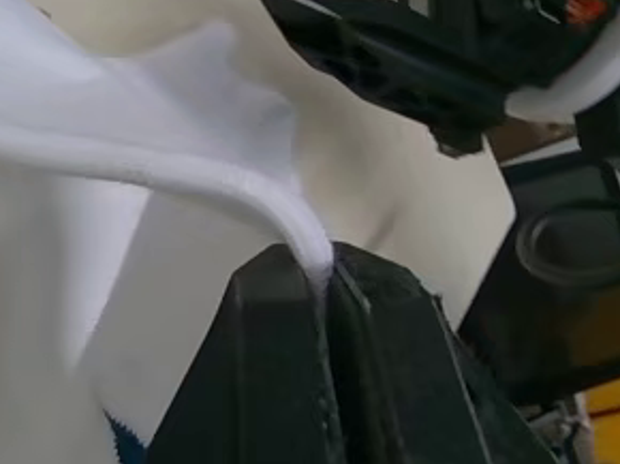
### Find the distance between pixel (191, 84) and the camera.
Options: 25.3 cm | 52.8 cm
25.3 cm

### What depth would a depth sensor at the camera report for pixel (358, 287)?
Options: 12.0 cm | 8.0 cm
8.0 cm

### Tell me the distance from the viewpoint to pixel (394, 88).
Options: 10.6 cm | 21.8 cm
21.8 cm

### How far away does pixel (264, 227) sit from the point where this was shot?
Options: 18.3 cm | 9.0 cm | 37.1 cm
9.0 cm

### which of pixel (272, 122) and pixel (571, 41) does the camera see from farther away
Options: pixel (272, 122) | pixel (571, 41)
pixel (272, 122)

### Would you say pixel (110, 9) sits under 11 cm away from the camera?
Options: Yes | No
No

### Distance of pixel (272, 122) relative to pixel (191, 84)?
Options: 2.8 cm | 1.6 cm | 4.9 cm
4.9 cm

